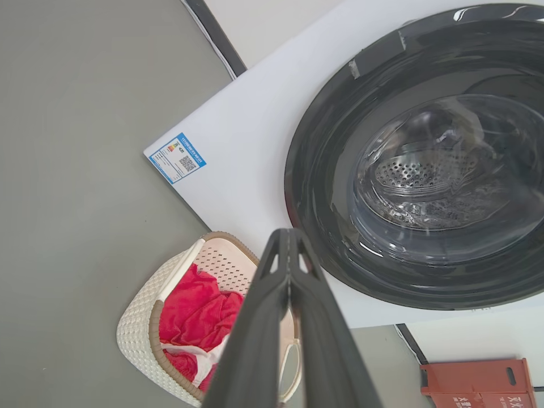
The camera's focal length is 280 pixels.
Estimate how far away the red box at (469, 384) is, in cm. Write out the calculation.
Real span ≈ 43.9 cm
Endpoints: (426, 385), (530, 383)
Span in the image = sqrt((530 - 426)^2 + (385 - 383)^2) = 104 px
Depth = focal length * real span / span in the image = 280 * 43.9 / 104 = 118.2 cm
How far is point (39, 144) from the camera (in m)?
0.43
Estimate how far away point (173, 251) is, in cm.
54.9
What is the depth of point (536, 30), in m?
0.27
